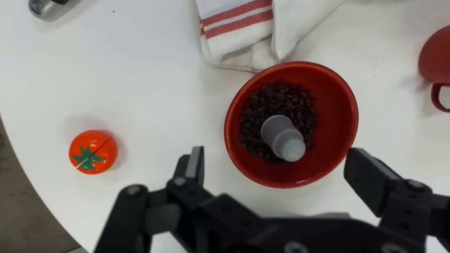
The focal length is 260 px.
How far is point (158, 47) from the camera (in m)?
0.328
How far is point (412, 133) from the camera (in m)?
0.392
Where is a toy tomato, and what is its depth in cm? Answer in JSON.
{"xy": [92, 151], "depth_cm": 32.7}
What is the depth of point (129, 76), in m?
0.338
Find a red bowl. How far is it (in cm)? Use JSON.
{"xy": [289, 175], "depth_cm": 35.4}
